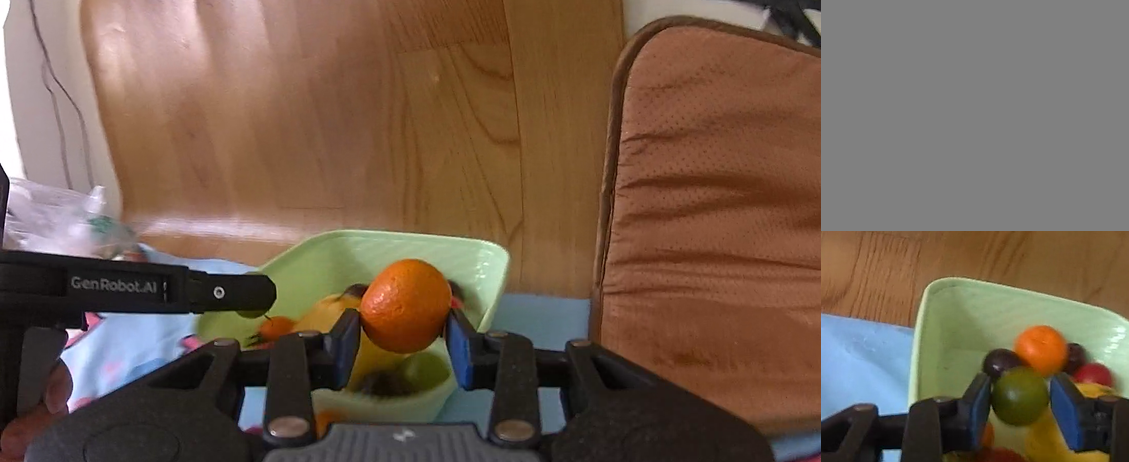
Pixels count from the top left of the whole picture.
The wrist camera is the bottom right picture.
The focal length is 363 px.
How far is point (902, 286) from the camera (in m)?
0.290
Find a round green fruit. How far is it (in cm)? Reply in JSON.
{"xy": [1020, 396], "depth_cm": 14.9}
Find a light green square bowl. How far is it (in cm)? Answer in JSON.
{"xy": [969, 314], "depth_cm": 26.4}
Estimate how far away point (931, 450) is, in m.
0.076
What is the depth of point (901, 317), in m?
0.280
